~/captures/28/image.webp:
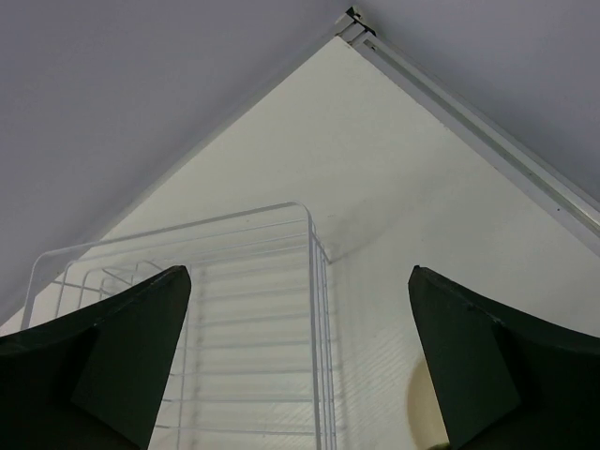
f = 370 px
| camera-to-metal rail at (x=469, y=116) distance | 452 millimetres. |
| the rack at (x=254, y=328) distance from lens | 456 millimetres. |
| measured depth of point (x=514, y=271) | 362 millimetres. |
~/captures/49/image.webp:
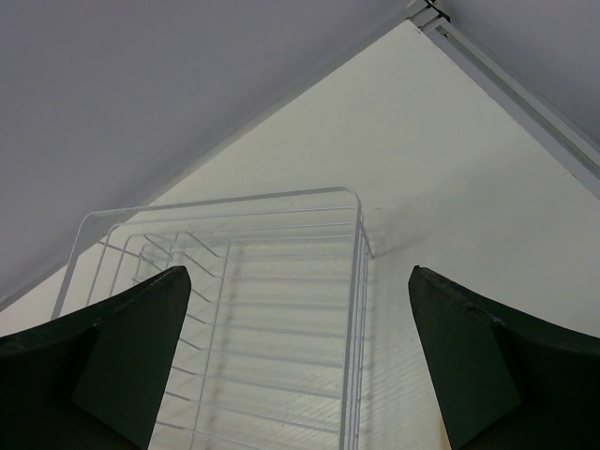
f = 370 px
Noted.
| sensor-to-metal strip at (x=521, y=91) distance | 427 millimetres. |
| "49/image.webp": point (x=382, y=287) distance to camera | 403 millimetres. |
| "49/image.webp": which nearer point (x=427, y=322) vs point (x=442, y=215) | Point (x=427, y=322). |
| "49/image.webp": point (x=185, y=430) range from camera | 446 millimetres. |
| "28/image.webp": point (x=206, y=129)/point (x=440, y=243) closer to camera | Point (x=440, y=243). |
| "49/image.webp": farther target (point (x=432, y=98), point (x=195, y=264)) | Point (x=195, y=264). |
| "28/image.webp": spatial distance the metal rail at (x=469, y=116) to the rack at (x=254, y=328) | 372 millimetres. |
